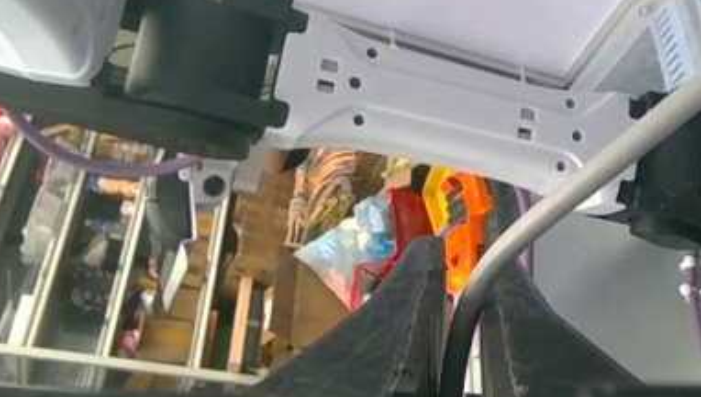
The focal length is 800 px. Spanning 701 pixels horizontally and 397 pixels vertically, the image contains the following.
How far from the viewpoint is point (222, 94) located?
1.261 feet

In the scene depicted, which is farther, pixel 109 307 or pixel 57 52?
pixel 109 307

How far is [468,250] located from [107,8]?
633 mm

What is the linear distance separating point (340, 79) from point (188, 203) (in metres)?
0.330

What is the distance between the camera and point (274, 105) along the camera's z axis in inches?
15.40

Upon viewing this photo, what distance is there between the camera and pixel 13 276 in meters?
3.674

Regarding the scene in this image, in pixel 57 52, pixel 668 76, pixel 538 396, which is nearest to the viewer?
pixel 538 396

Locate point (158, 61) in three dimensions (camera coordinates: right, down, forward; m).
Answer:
(-0.087, -0.064, 0.382)

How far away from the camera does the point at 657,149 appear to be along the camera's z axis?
42.1 centimetres

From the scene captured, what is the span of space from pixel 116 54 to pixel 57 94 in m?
0.043

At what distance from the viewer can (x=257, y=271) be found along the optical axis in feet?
12.142

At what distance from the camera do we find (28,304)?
3.579m

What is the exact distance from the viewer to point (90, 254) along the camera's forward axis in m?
3.754

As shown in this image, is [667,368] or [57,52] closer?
[57,52]

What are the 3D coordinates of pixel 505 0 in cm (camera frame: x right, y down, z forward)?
(15.4, -19.6, 76.7)

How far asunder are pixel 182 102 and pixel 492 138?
0.157m

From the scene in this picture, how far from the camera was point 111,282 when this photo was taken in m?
3.731

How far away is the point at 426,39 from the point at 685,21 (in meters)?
0.273

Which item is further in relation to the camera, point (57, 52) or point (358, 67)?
point (358, 67)

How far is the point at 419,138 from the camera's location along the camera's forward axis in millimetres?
416

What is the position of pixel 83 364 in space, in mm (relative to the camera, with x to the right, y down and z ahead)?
(-1100, 694, 3581)

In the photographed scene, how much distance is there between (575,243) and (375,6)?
30.7 centimetres

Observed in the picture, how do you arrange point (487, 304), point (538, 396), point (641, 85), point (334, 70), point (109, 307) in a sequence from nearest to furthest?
point (538, 396) < point (487, 304) < point (334, 70) < point (641, 85) < point (109, 307)
